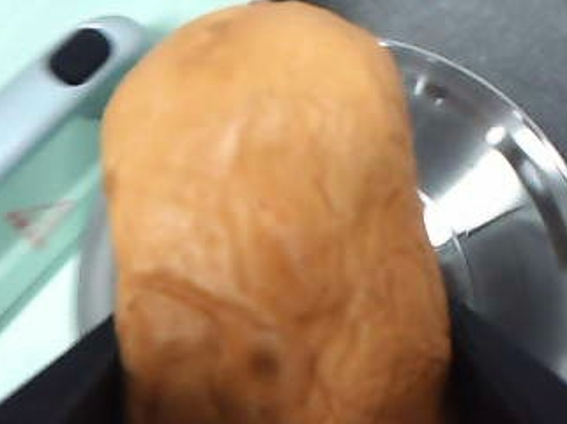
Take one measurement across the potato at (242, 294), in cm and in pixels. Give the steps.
Physical size: about 4.3 cm
Edge pixels: (115, 309), (439, 273)
Apparent size = sqrt((439 - 115)^2 + (309 - 273)^2) = 326 px
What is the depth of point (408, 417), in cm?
9.9
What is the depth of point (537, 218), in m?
0.249
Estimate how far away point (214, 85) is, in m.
0.104
